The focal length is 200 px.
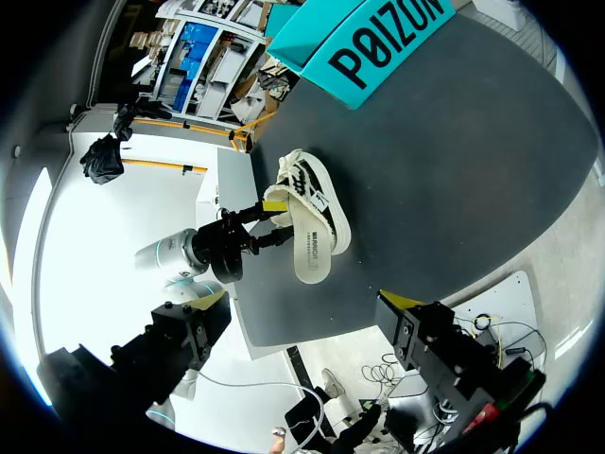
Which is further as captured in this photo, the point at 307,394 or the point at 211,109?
the point at 211,109

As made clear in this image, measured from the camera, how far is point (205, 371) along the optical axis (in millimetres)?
1082

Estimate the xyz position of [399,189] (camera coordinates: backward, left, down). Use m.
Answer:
(-0.296, -0.156, -0.059)

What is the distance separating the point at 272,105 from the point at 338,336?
234.5cm

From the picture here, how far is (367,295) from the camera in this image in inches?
13.13

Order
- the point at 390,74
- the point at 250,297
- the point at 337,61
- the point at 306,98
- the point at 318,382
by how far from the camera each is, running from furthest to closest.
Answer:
the point at 318,382, the point at 250,297, the point at 306,98, the point at 390,74, the point at 337,61

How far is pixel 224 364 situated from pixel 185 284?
134.6 centimetres

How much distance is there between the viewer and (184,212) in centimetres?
163.8

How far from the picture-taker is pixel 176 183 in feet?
5.566

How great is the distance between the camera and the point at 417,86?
250mm

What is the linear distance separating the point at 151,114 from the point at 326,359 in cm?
275.6

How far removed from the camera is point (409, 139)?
0.910 ft

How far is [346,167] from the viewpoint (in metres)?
0.381

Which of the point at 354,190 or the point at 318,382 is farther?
the point at 318,382

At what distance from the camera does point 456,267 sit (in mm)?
219

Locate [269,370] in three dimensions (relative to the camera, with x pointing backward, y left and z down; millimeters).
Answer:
(-1394, 299, 1271)

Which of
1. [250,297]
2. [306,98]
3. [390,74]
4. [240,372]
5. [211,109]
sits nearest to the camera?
[390,74]

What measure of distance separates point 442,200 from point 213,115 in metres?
2.540

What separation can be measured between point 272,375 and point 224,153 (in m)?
1.747

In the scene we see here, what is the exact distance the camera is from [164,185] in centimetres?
160.2

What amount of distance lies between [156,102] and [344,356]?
9.573 feet

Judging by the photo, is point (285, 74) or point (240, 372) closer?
point (240, 372)

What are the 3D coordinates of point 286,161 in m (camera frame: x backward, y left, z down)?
(-0.418, 0.037, -0.140)
